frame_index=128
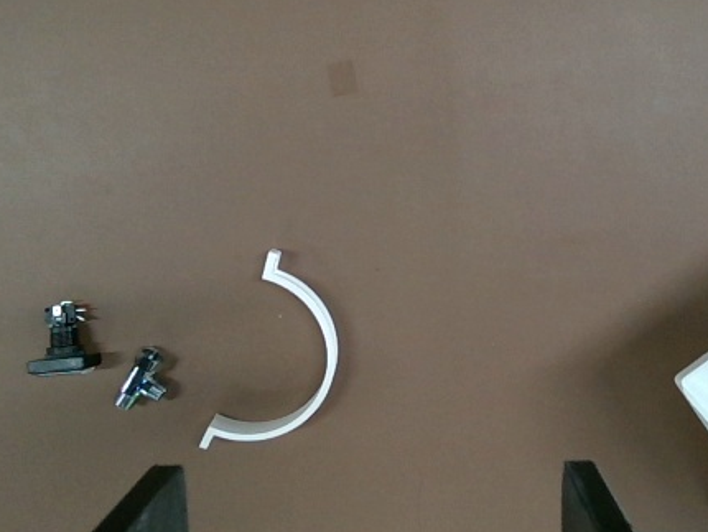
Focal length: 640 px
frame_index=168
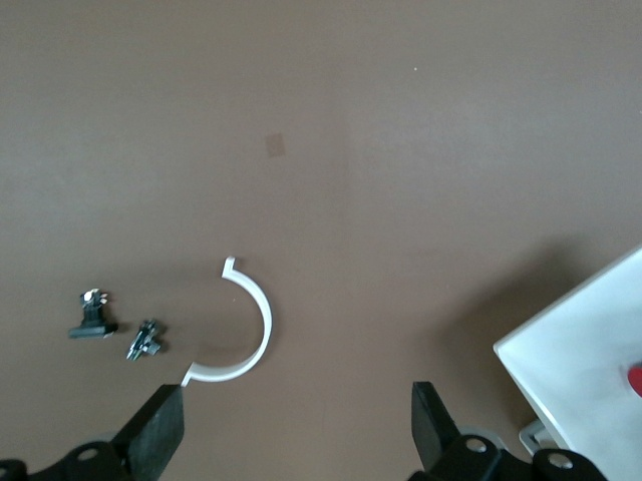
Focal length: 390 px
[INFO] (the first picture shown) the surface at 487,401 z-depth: 60.4 centimeters
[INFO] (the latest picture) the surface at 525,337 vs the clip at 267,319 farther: the clip at 267,319
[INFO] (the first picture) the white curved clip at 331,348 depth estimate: 59.4 centimeters
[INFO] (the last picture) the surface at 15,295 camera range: 54.6 centimeters
